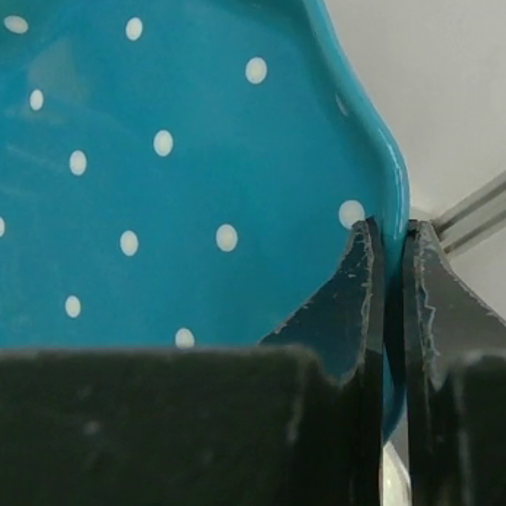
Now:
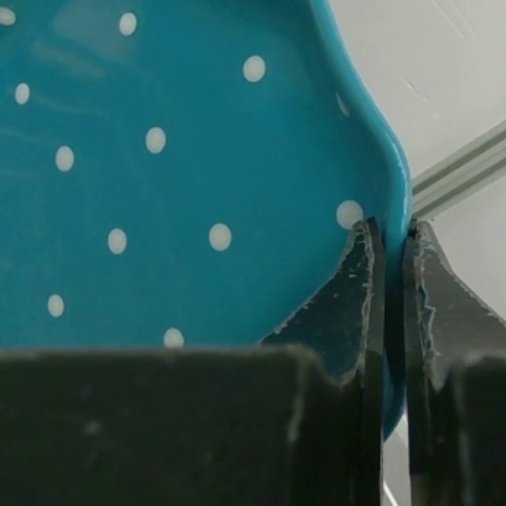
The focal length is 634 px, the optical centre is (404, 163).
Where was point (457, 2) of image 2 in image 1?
out of view
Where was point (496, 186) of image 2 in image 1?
out of view
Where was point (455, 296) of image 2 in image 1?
on the gripper
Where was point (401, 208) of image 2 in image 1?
on the gripper
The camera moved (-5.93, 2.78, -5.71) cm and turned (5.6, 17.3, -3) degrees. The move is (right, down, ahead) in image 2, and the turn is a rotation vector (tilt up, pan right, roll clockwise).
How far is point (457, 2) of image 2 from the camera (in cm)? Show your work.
Same point in image 1: out of view, so can't triangulate
Depth by eye ≈ 47.3 cm
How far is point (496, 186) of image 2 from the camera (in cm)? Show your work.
Same point in image 1: out of view, so can't triangulate
Depth by eye ≈ 55.2 cm
